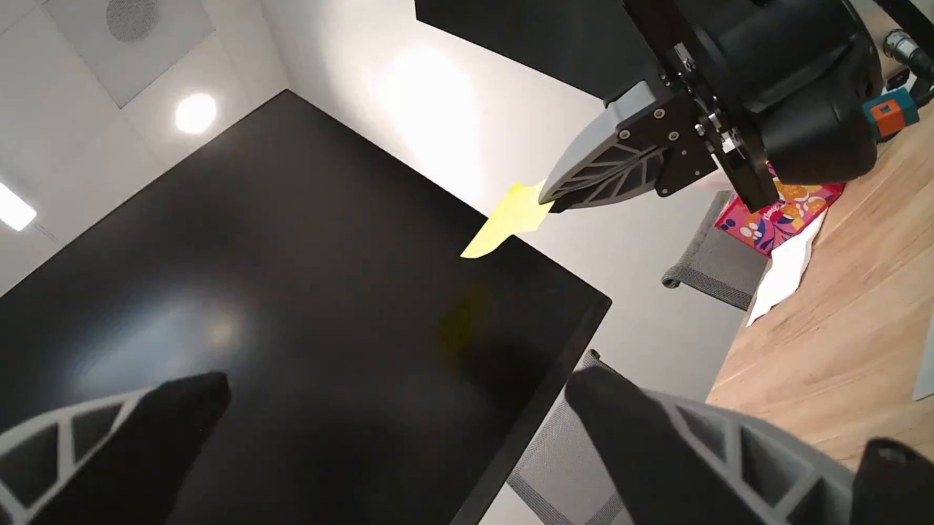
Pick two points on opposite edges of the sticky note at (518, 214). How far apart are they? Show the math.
Actual size ≈ 5.1 cm
Opposite edges: (490, 252), (541, 184)
Size in the image = √((541 - 490)² + (252 - 184)²) = 85 px
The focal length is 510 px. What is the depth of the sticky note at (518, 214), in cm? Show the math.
Distance = focal length · actual size / size in the image = 510 · 5.1 / 85 = 30.6 cm
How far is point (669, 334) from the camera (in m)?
2.130
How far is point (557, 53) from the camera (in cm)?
138.2
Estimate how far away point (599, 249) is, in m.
2.083
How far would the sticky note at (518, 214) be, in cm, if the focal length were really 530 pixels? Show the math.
Distance = focal length · actual size / size in the image = 530 · 5.1 / 85 = 31.8 cm
